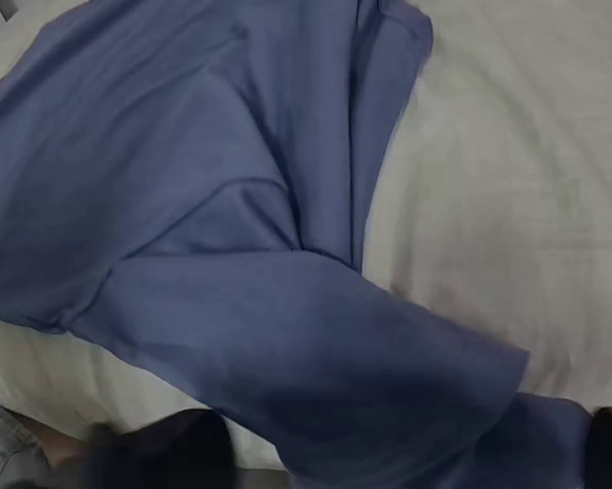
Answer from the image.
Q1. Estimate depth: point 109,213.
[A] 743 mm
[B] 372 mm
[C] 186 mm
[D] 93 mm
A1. C

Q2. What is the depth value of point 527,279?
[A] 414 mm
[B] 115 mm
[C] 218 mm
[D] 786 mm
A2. B

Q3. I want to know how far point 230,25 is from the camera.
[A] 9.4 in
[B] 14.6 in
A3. A

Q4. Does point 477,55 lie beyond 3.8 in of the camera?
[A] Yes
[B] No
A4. A

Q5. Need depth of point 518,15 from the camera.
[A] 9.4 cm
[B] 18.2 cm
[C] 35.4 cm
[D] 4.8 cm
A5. B

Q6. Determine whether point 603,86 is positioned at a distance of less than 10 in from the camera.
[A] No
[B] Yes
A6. B

